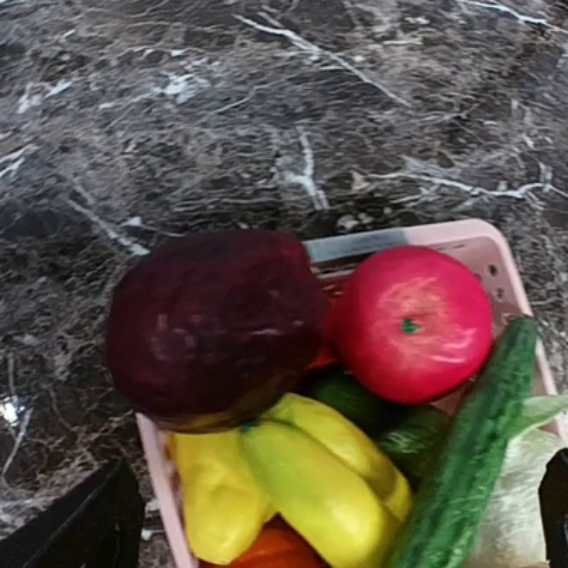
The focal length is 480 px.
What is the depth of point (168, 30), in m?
0.35
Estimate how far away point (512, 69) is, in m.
0.48
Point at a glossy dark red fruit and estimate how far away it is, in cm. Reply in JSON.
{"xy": [213, 331], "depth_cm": 14.3}
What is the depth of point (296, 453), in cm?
16.3
